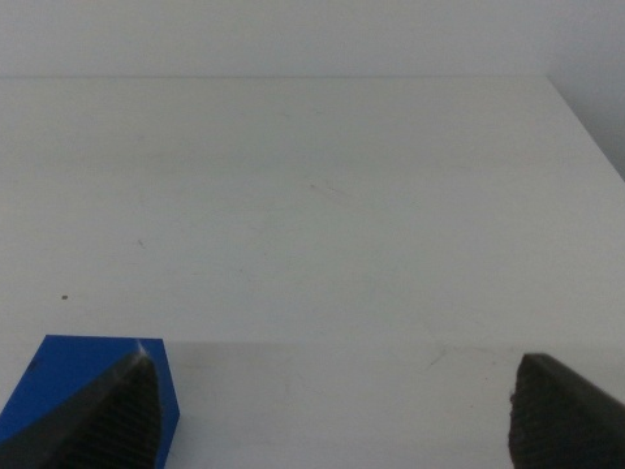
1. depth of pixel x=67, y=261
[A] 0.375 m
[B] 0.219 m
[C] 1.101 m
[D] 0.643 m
A
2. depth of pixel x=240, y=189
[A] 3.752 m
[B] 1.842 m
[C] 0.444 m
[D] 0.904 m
C
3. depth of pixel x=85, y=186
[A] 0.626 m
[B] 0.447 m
B
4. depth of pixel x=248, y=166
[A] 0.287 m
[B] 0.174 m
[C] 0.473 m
C
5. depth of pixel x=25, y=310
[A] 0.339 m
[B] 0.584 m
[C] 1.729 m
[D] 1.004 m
A
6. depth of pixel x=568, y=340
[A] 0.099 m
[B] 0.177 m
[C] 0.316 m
C
